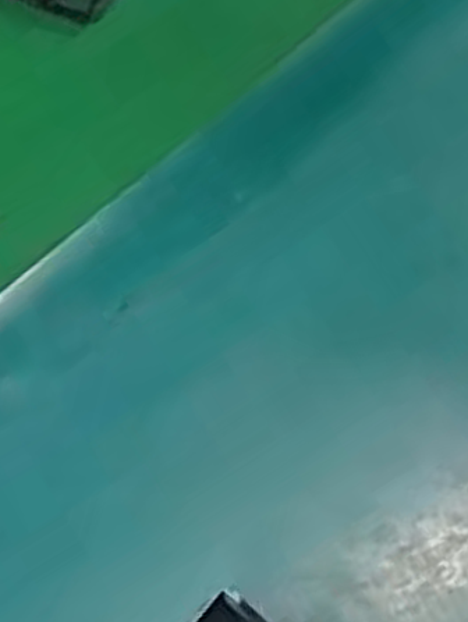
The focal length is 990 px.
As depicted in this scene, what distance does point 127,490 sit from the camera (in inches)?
14.18

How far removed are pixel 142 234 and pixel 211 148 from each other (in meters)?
0.044

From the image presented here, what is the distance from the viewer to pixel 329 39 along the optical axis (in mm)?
409

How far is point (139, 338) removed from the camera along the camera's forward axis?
1.237 ft

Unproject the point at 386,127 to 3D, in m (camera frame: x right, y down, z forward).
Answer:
(0.062, -0.075, 0.400)

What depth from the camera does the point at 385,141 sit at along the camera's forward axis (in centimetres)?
39.8

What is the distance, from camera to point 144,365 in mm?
375

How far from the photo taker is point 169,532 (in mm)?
353

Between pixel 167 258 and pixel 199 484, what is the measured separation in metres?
0.087

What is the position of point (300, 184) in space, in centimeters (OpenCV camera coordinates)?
(2.6, -5.1, 39.3)

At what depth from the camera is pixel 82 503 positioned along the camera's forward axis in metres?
0.358

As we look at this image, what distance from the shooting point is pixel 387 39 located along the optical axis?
41.0cm

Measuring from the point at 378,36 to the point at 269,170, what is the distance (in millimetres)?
78

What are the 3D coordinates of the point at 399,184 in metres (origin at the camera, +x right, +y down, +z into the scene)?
(0.066, -0.051, 0.392)

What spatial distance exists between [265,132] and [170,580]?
6.81 inches

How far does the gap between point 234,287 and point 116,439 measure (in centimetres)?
7.1

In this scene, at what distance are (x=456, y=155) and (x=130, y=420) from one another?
0.167 m

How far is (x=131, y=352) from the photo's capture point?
376 millimetres
